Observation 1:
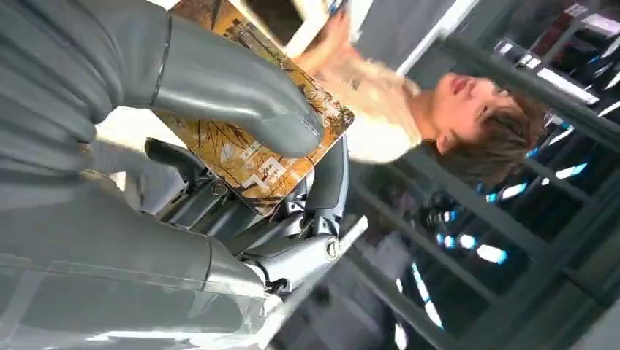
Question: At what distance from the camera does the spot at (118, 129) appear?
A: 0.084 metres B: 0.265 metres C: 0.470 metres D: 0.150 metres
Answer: C

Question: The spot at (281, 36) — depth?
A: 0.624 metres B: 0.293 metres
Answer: A

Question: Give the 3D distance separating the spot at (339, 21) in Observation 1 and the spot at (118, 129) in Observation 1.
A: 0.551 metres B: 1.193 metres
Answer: A

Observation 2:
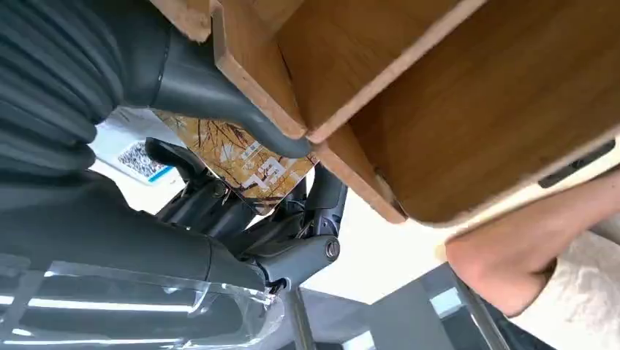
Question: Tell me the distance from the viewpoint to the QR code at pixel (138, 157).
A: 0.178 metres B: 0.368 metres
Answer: A

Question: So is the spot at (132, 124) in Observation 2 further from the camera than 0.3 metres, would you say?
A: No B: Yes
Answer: A

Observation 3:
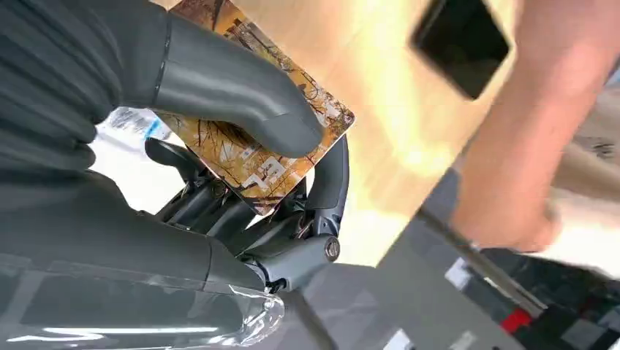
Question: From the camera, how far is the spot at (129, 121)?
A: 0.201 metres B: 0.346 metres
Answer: A

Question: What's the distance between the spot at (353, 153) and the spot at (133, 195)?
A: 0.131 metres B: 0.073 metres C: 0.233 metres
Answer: C

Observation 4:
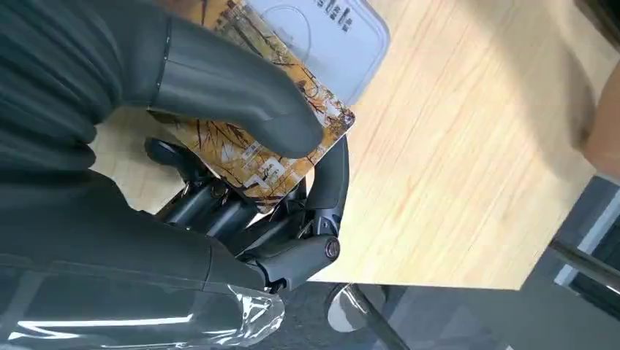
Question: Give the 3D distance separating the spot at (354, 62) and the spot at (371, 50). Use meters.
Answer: 0.010 metres

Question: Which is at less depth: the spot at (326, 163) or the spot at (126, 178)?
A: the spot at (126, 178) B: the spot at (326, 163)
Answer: B

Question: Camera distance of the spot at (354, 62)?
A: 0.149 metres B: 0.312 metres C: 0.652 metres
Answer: A

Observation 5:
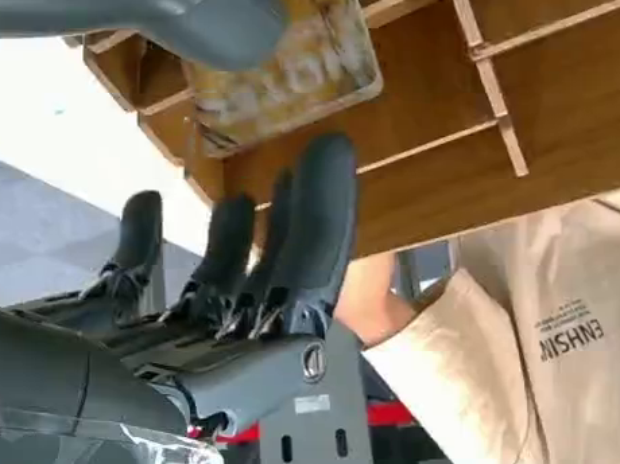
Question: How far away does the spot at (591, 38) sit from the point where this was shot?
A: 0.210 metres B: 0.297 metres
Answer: A

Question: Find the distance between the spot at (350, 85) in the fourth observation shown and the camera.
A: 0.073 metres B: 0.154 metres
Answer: B

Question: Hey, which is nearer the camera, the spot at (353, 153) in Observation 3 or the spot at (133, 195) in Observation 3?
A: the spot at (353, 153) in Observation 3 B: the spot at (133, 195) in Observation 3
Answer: B

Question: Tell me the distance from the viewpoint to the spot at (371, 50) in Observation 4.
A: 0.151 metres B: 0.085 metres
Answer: A

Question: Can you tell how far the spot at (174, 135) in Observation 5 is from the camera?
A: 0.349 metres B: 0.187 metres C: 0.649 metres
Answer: B

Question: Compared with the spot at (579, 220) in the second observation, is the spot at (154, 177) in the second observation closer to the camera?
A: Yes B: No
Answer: A

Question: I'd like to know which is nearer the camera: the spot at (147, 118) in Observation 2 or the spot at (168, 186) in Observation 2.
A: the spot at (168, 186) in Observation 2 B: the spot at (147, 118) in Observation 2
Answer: B

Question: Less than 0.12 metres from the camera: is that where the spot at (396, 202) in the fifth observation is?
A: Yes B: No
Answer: B

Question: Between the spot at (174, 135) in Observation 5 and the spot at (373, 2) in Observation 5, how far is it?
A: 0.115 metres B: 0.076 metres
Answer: B

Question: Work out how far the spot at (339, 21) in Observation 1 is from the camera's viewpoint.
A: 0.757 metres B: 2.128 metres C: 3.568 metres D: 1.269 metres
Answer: A

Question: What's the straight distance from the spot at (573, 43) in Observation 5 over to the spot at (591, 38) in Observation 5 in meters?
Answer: 0.006 metres

